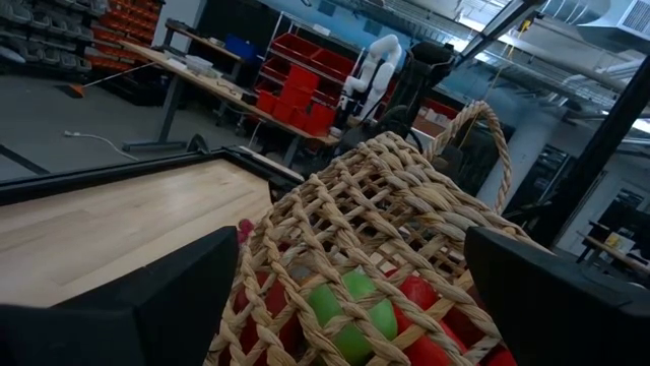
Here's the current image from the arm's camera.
pixel (545, 162) observed depth (m) = 4.5
depth to pixel (350, 244) (m) = 0.2
estimated depth of pixel (559, 49) (m) = 3.5
